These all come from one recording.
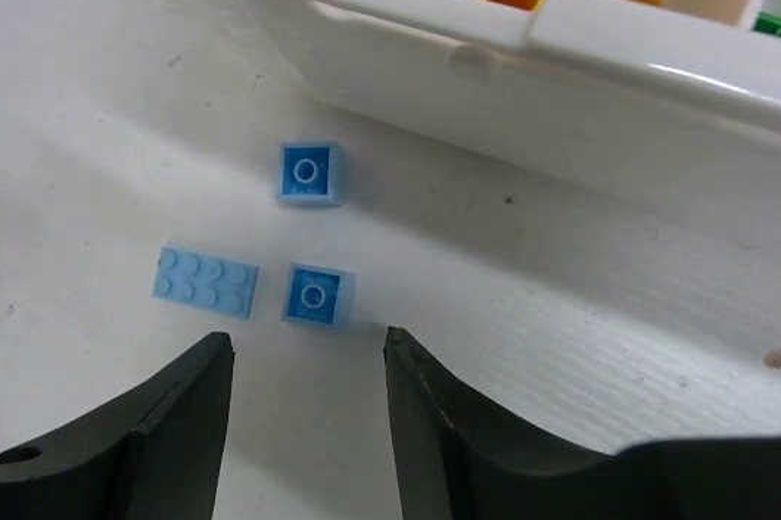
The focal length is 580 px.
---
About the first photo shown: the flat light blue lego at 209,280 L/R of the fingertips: Left
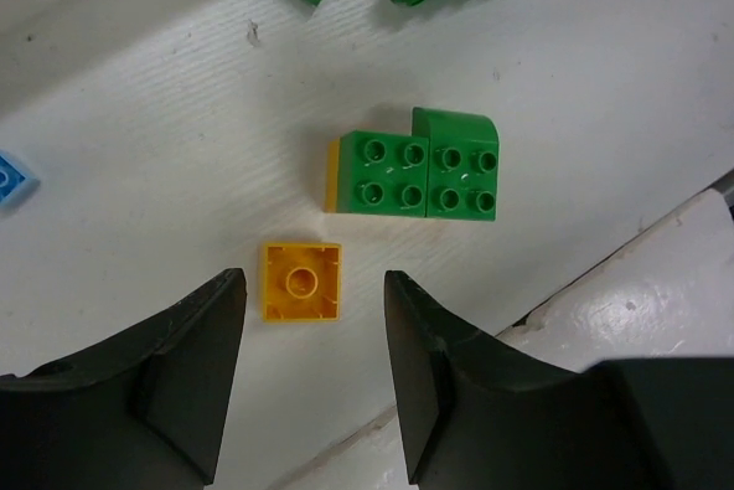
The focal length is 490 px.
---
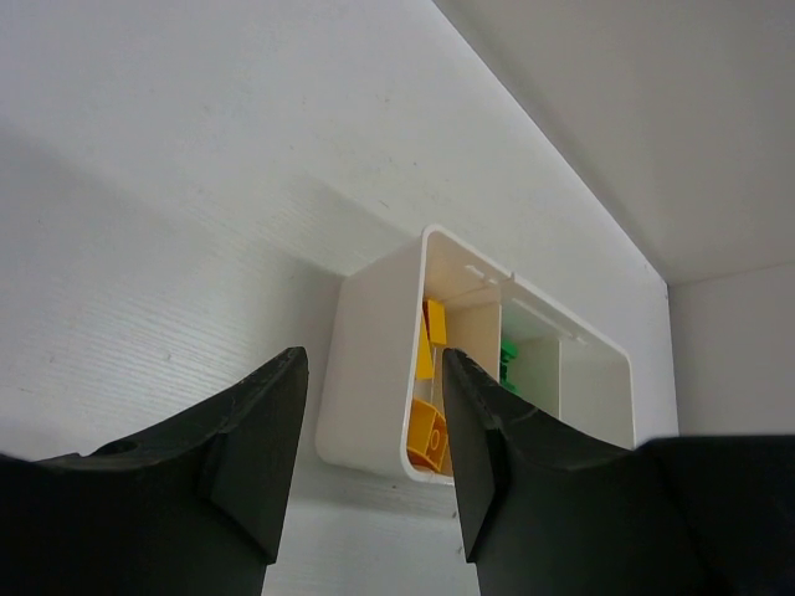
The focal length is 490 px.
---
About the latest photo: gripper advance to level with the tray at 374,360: 6.7cm
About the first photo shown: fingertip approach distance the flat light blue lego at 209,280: 2.6cm
